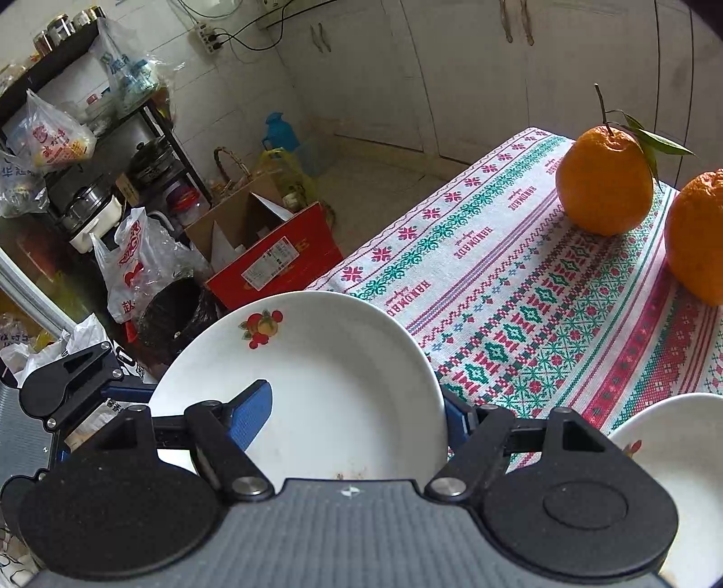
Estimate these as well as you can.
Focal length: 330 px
Please compute the straight-line distance between the point at 269,101 and the point at 607,281. Answer in centimeters. Answer: 166.9 centimeters.
Estimate how far from the lens the point at 138,316 is. Answer in centimeters. Answer: 99.0 centimeters.
Next, the distance between the point at 138,316 and the point at 156,322. Answer in centimeters. Answer: 20.7 centimeters.
How far is the point at 607,341 from me, looking through this camera, in centimeters? Answer: 15.6 centimeters.
hey which is further back, the point at 269,101 or the point at 156,322 Answer: The point at 269,101.
the point at 512,109 or the point at 520,179 nearer to camera Answer: The point at 520,179.
